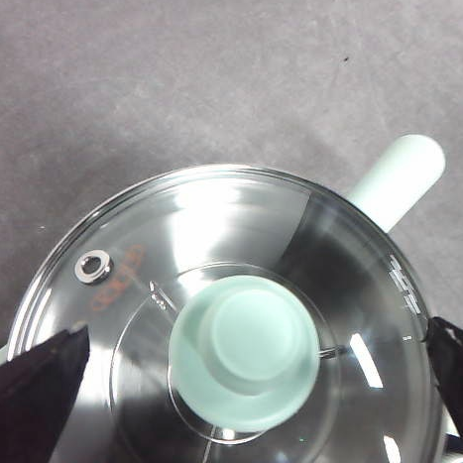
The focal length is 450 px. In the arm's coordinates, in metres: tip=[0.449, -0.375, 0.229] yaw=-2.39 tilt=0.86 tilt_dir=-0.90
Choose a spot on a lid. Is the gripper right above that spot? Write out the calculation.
Lid: pixel (223, 325)
Where the gripper would land: (261, 336)
Error right in the picture ≈ -0.011 m
Error up in the picture ≈ 0.003 m
Picture right, in the arm's axes = (cos(yaw), sin(yaw)) = (cos(-2.39), sin(-2.39)) = (-0.731, -0.683)
Picture up, in the arm's axes = (-sin(yaw), cos(yaw)) = (0.683, -0.731)
Move = error right × picture right + error up × picture up = -0.011 × (-0.731, -0.683) + 0.003 × (0.683, -0.731) = (0.010, 0.005) m
New position = tip + move = (0.449, -0.375) + (0.010, 0.005) = (0.459, -0.370) m
Length of the move = √(0.010² + 0.005²) = 0.011 m
Lined up (within 0.02 m)? 0.011 < 0.02, so yes
